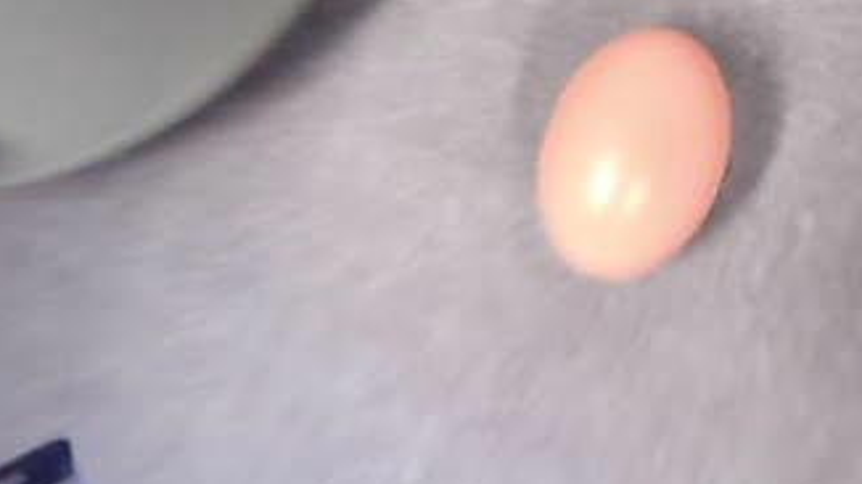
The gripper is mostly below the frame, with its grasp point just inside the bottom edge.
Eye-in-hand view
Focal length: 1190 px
- TCP to the egg along tool axis: 0.142 m
- lateral move to align with the egg: 0.031 m right
